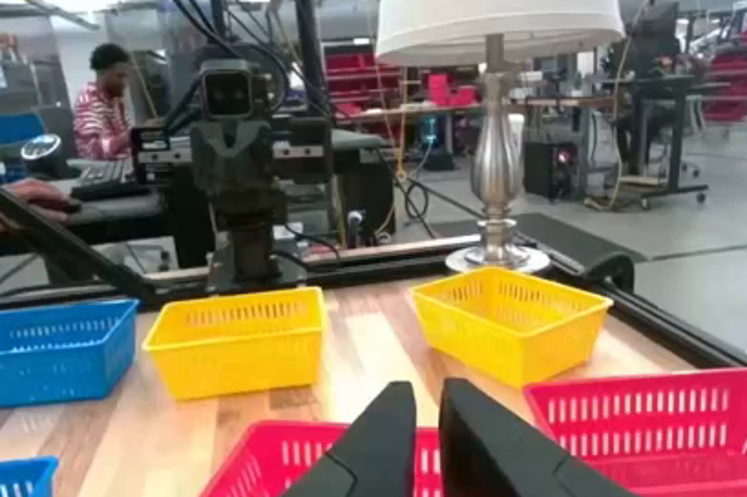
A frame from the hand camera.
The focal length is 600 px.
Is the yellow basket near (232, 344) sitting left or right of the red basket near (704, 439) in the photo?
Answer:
Left.
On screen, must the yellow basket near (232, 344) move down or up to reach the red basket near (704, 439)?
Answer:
Down.
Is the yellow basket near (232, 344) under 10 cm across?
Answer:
No.
